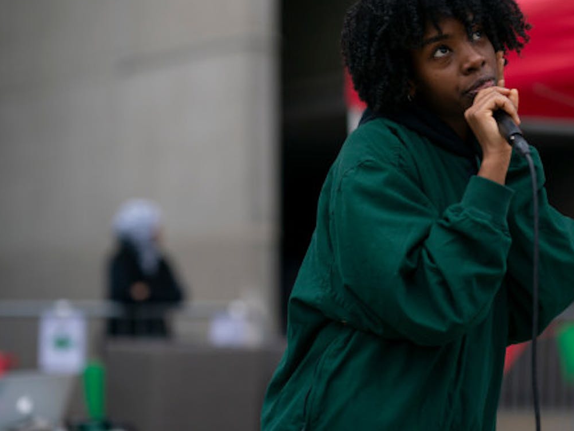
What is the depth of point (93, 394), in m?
5.70
